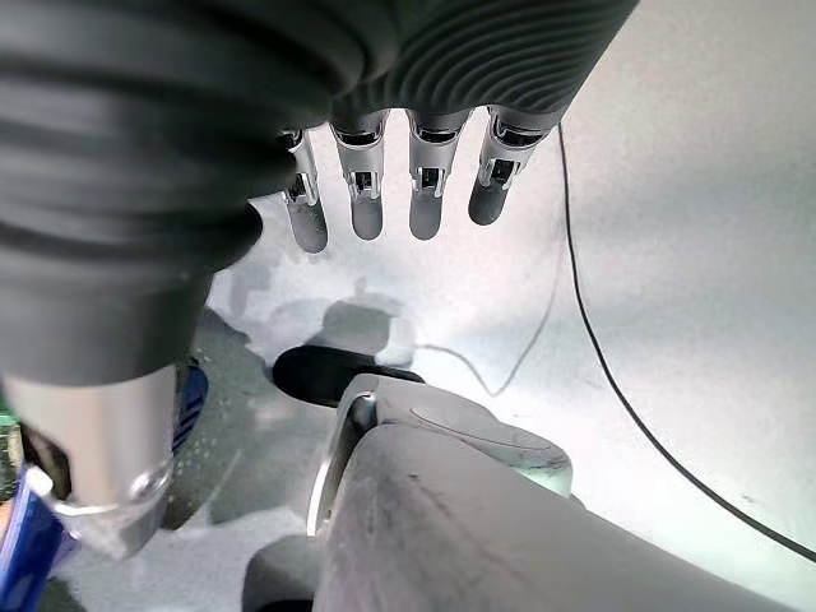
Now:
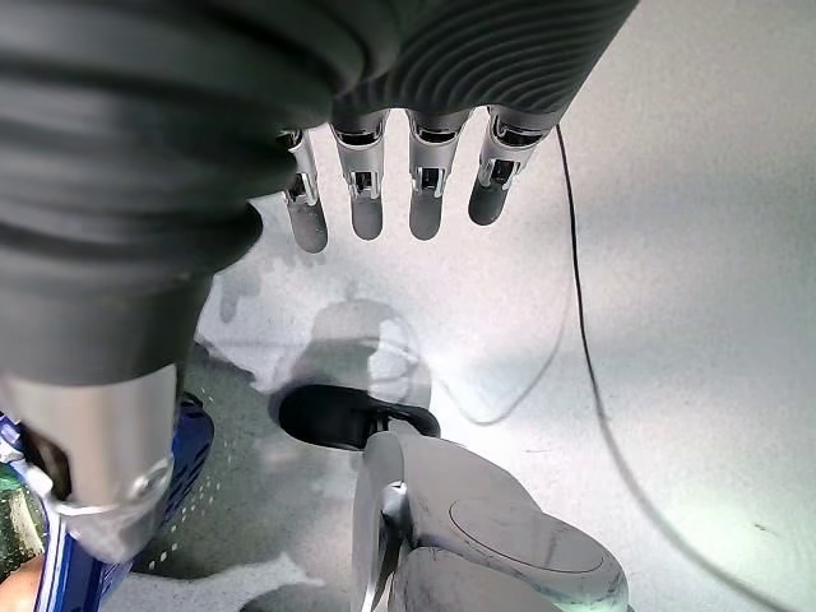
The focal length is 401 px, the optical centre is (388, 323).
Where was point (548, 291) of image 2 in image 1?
[541, 260]
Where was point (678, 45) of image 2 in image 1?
[679, 15]
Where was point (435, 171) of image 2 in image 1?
on the gripper
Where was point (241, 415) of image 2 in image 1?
[236, 374]
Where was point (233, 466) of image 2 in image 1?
[229, 423]
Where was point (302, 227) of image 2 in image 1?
on the gripper
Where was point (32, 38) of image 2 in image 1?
on the gripper
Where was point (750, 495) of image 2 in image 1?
[739, 467]
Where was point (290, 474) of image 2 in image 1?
[283, 433]
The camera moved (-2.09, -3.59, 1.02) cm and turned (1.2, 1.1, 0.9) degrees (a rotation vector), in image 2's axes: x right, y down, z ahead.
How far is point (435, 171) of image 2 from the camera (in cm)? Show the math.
In image 1: it moves with the camera, so can't triangulate
Depth ≈ 16.1 cm
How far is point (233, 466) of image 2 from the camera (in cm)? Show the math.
In image 1: (229, 423)
Lens distortion: small
Corrected for the turn = (229, 423) rotated by (-1.2, -1.1, -0.9) degrees = (221, 435)
Disparity in y = 435 - 466 = -31 px
Pixels from centre = 435 - 323 = 112 px
Depth = (focal length · move down - pixels from centre · move ahead) / disparity = (401 · (-3.59) - 112 · 1.02) / (-31) = (-1439.59 - 114.24) / (-31) = -1553.83 / (-31) = 50.1 cm
